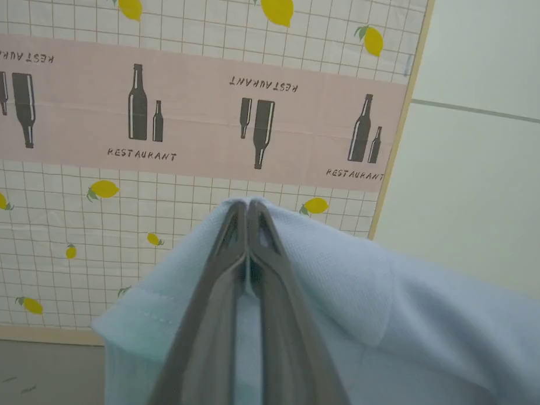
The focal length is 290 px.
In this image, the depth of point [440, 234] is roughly 47.6 inches.
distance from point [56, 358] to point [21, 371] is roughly 3.8 inches
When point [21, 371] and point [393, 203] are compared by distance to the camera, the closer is point [21, 371].
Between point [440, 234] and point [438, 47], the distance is 27.4 inches.
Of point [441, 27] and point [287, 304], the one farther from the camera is point [441, 27].
